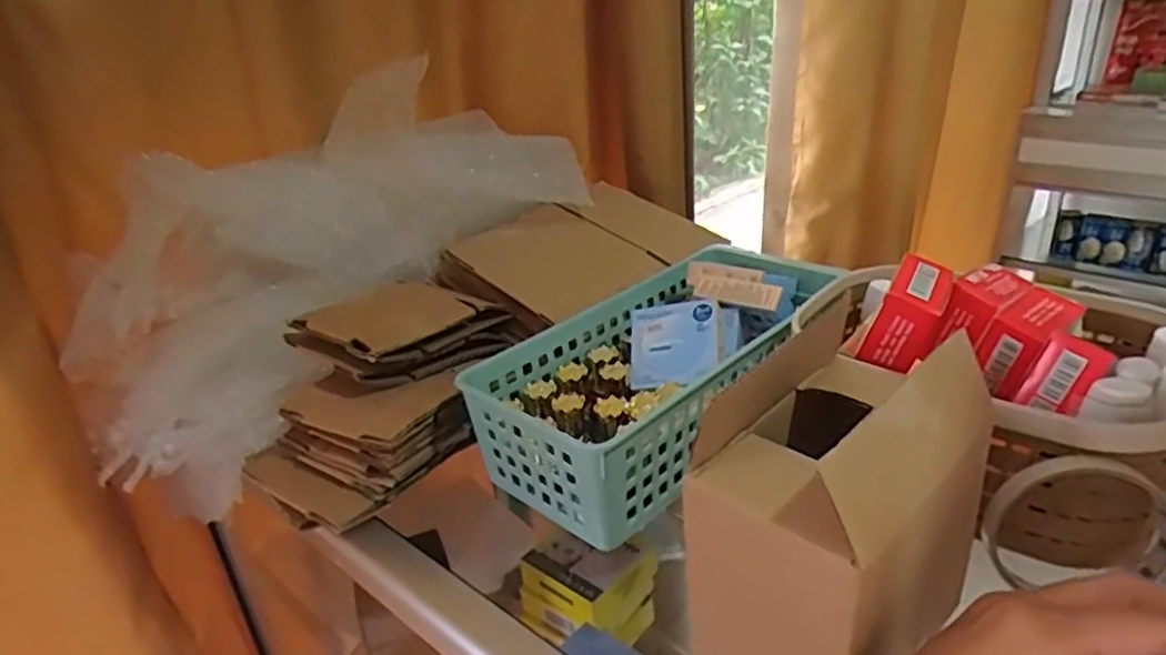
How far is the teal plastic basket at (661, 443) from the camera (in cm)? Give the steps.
Endpoints: (481, 451), (841, 271)
True size ~ 30.2 cm
Apparent size = sqrt((841 - 481)**2 + (451 - 271)**2) = 402 px
Focal length ~ 740 px
Distance = focal length * true size / apparent size = 740 * 30.2 / 402 = 55.6 cm
